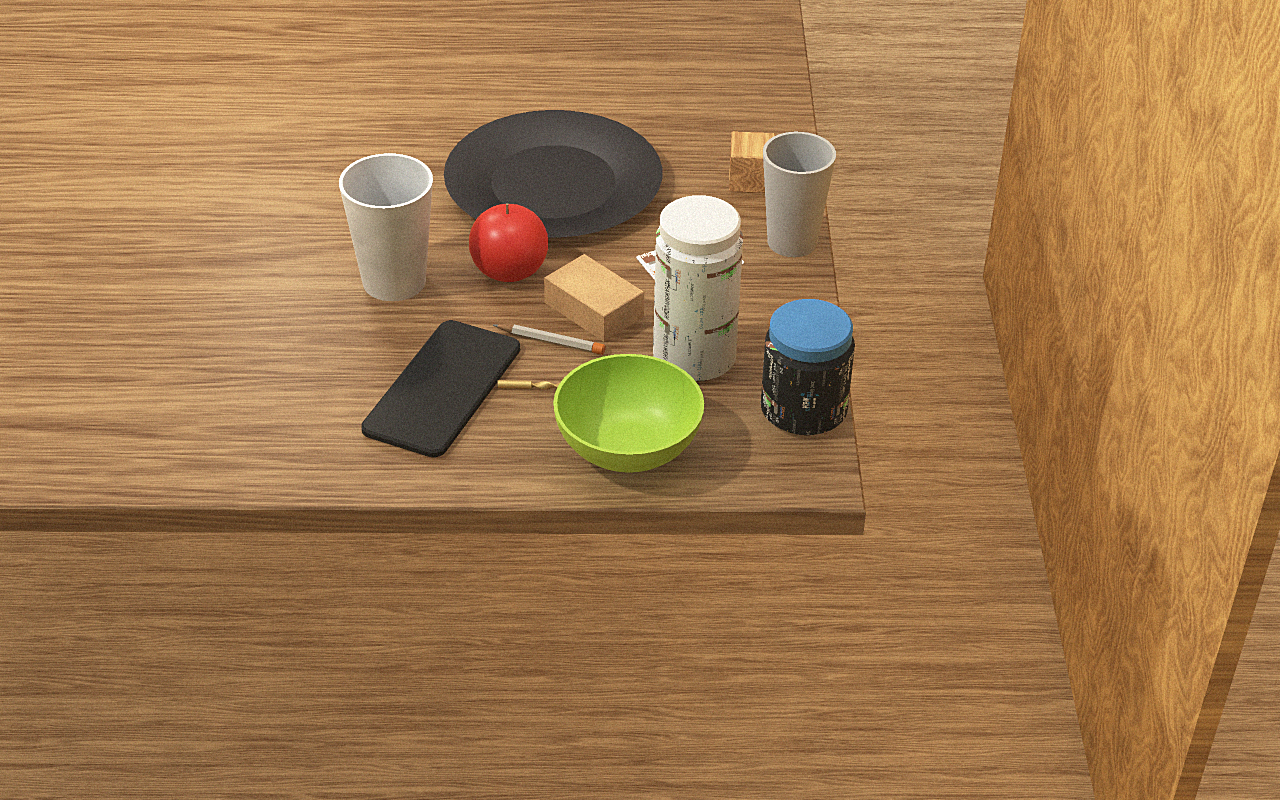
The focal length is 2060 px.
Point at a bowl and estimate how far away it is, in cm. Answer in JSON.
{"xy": [628, 411], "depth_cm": 173.2}
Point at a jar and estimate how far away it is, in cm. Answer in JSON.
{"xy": [698, 285], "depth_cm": 169.4}
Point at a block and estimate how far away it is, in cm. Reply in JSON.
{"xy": [747, 161], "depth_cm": 195.4}
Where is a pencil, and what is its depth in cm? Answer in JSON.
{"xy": [554, 338], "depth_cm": 180.0}
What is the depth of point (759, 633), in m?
2.368
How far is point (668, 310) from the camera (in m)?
1.724
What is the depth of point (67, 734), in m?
2.244
